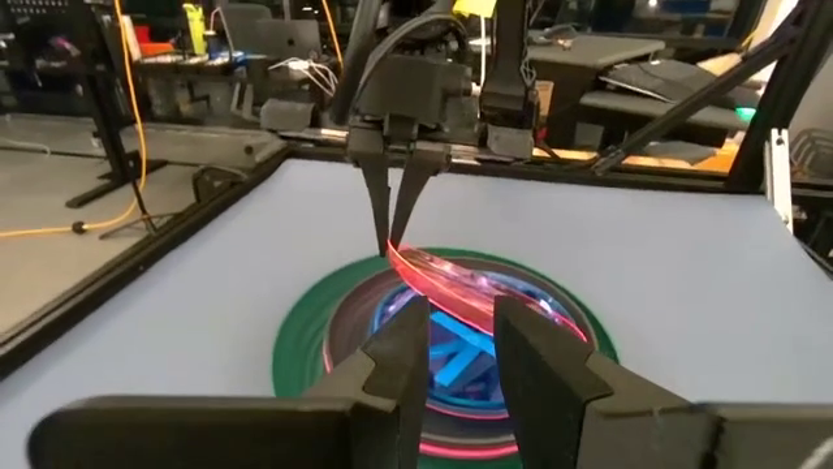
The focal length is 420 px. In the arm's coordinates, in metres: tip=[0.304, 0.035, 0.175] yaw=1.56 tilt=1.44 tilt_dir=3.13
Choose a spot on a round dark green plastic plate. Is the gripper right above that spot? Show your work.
Round dark green plastic plate: pixel (300, 344)
Where the gripper would land: below the picture
Offset right in the picture ≈ -0.094 m
Offset up in the picture ≈ 0.152 m
Picture right, in the arm's axes = (cos(yaw), sin(yaw)) = (cos(1.56), sin(1.56)) = (0.011, 1.000)
Picture up, in the arm's axes = (-sin(yaw), cos(yaw)) = (-1.000, 0.011)
Move = offset right × picture right + offset up × picture up = -0.094 × (0.011, 1.000) + 0.152 × (-1.000, 0.011) = (-0.153, -0.092) m
New position = tip + move = (0.304, 0.035) + (-0.153, -0.092) = (0.151, -0.057) m
Length of the move = √((-0.153)² + (-0.092)²) = 0.179 m
Lined up (within 0.02 m)? 0.179 ≥ 0.02, so no
